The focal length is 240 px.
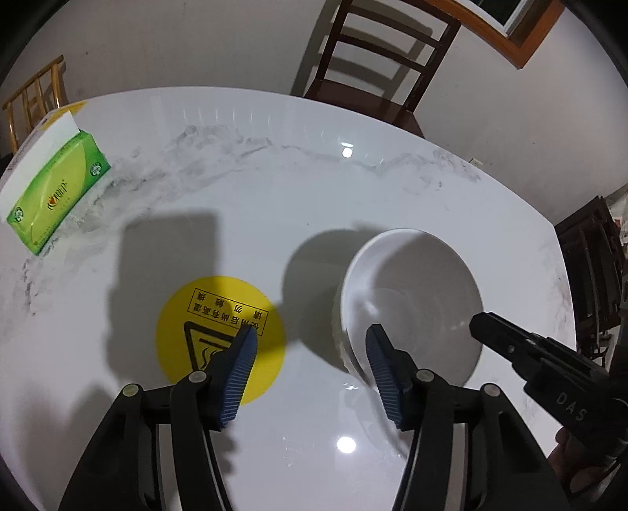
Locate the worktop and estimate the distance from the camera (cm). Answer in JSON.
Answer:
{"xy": [275, 189], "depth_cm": 21.5}

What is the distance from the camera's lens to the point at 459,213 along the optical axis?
10.63 inches

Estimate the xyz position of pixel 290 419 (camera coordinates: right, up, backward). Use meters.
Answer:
(-0.016, -0.108, -0.148)

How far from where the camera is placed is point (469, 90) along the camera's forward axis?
1.972ft

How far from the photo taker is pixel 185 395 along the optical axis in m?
0.06

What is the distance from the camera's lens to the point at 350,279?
0.454 ft

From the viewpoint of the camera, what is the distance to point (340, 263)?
202 millimetres

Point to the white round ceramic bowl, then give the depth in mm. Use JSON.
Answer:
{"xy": [416, 291], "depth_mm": 188}

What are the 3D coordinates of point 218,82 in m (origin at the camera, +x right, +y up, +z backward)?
(-0.360, 0.700, -0.666)

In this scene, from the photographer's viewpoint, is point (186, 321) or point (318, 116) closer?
point (186, 321)

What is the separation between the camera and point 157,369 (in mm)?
138

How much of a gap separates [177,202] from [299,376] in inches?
7.06

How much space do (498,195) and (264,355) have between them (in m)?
0.45

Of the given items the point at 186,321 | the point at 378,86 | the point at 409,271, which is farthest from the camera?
the point at 378,86

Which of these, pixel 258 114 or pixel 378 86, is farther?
pixel 378 86

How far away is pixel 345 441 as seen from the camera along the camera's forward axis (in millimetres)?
148

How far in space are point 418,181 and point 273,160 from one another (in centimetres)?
17.9

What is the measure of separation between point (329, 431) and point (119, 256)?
0.728ft

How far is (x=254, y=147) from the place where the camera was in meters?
0.23
